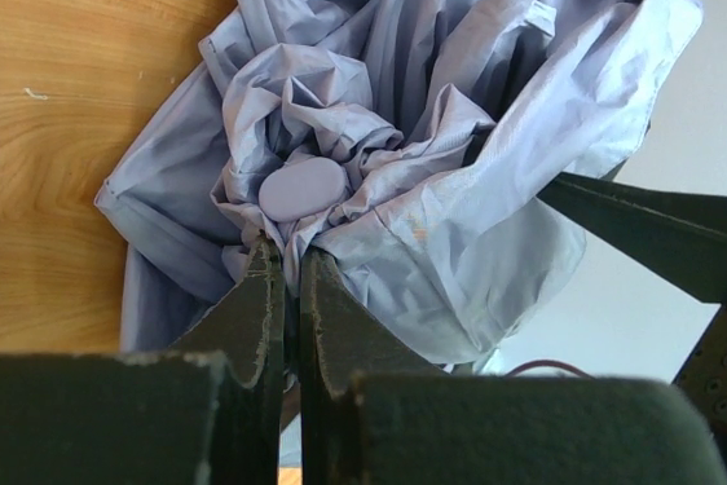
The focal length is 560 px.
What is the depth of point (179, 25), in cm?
18.8
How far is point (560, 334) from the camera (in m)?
0.713
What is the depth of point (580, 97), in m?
0.172
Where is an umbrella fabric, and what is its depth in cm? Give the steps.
Position in the image: (443, 51)
Opposite edges: (158, 111), (648, 115)
Size in pixels = sqrt((648 - 158)^2 + (115 - 111)^2) = 490 px
Actual size ≈ 16.0 cm
Distance from the camera = focal length * actual size / size in pixels = 560 * 16.0 / 490 = 18.3 cm
